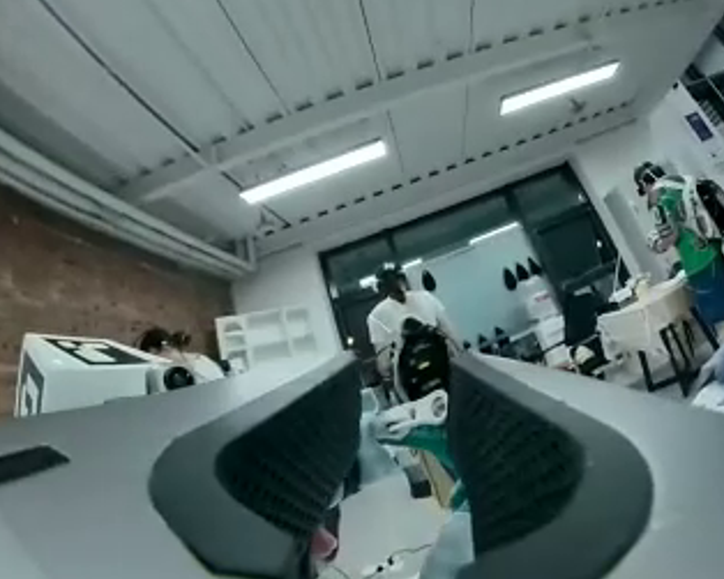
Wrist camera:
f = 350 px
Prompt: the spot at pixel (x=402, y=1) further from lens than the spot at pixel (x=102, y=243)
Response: no

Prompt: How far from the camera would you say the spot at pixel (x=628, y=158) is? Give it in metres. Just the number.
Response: 3.33

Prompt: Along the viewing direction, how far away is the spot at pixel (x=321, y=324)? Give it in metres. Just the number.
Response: 4.10

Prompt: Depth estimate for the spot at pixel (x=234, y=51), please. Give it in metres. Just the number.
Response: 1.68

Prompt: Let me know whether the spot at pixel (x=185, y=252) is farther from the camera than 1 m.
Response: yes

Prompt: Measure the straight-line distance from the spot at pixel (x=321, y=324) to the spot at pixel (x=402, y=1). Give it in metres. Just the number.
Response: 3.34

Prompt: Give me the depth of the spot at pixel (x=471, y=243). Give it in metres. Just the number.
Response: 4.10

